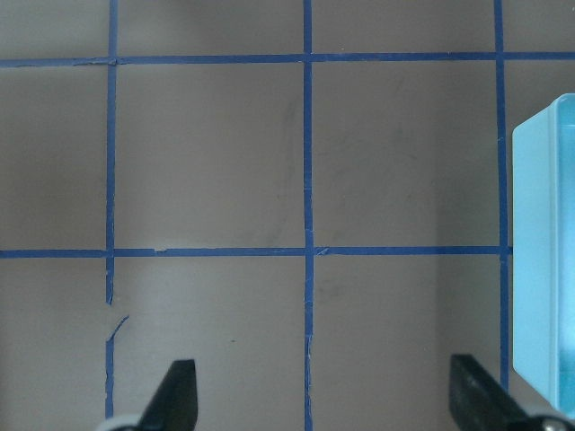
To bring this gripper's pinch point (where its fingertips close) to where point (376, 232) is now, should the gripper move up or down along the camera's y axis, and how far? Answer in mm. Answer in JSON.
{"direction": "up", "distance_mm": 36}

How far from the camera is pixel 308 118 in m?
0.516

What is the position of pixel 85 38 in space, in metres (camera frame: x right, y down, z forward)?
(-0.260, -0.220, 0.520)

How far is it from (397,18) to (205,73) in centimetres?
24.9

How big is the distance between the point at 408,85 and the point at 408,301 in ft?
0.876

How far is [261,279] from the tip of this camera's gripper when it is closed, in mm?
359

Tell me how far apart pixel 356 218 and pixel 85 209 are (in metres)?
0.337

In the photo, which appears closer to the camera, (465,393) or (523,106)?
(465,393)

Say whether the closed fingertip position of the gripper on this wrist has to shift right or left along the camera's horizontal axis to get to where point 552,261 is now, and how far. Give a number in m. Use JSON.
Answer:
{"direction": "right", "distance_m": 0.255}

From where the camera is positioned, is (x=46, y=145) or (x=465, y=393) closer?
(x=465, y=393)

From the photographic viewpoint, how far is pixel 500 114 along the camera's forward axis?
0.513 metres

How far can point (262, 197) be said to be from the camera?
515 millimetres

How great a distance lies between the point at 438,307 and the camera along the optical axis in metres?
0.512

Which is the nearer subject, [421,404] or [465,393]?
[465,393]

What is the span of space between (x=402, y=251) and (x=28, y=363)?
0.488m

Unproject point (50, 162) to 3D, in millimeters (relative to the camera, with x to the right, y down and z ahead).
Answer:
(-303, -63, 519)

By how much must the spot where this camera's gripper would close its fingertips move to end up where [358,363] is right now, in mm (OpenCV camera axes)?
(69, 126, 353)

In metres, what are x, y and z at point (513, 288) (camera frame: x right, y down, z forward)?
(0.270, 0.093, 0.508)

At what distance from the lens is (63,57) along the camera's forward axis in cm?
52.0

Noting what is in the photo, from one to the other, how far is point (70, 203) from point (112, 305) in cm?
13.8

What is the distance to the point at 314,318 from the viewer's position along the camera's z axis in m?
0.513

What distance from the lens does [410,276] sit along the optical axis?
0.513m

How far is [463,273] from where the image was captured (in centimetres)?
51.2

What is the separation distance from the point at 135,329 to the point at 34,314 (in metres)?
0.128

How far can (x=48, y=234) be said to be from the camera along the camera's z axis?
0.518 meters
